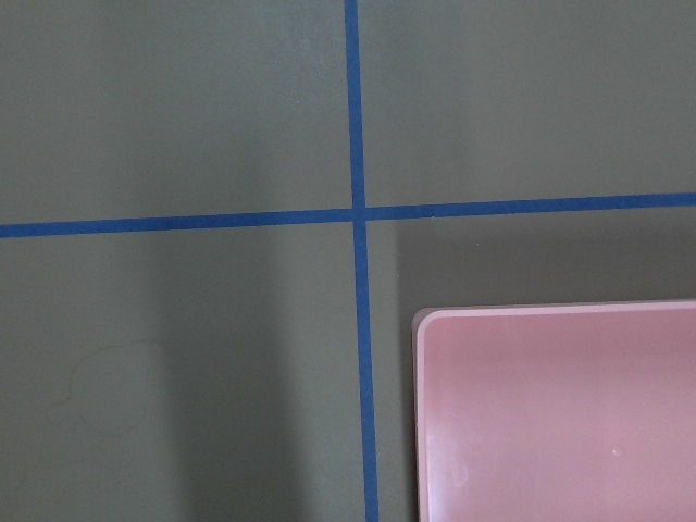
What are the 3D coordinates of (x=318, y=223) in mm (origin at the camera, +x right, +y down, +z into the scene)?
(-24, -28, 387)

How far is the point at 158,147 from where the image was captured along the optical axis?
387 mm

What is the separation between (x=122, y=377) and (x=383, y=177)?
0.833ft

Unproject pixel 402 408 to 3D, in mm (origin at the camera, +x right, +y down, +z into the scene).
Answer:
(41, 115, 387)

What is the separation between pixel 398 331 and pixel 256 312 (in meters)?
0.11

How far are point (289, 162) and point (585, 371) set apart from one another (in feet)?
0.91

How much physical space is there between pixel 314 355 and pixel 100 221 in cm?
19.5

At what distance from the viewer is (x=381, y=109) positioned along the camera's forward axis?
38.7cm

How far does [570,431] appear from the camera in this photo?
0.38 metres

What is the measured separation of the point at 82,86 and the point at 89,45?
0.03 meters

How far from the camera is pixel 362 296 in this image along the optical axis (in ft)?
1.27

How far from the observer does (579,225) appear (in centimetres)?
38.6

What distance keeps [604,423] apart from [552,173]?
0.19m

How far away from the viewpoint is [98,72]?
1.270 feet

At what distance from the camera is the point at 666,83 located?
38.5 cm

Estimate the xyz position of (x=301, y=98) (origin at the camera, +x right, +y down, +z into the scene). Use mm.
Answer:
(-37, -124, 387)

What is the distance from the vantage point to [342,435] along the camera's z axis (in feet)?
1.27

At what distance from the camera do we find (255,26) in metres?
0.39
